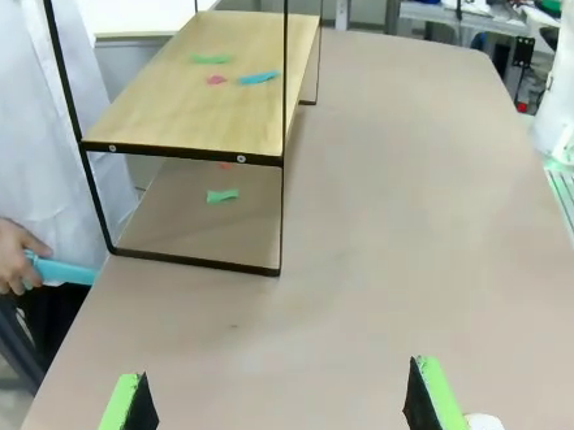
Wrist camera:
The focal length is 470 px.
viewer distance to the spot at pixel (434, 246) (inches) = 22.3
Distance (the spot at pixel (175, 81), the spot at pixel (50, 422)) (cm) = 39.5
